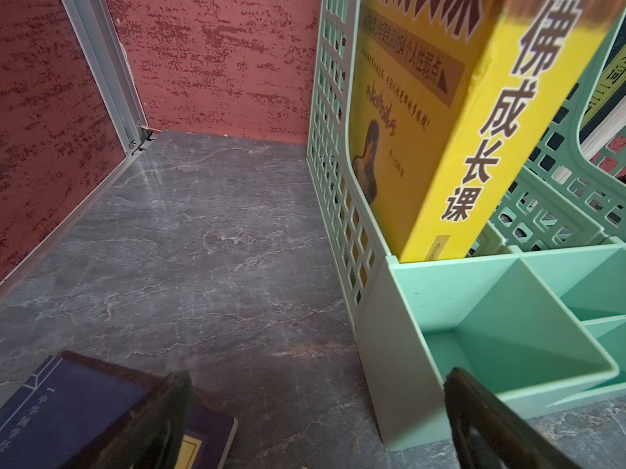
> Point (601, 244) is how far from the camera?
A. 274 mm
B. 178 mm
B
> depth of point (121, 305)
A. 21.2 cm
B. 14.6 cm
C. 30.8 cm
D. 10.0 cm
A
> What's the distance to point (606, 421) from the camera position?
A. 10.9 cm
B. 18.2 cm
B
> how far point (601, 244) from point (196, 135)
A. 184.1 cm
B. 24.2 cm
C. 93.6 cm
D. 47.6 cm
D
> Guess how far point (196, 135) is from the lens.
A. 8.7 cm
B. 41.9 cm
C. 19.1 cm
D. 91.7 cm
B
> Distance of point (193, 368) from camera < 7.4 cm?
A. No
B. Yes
A
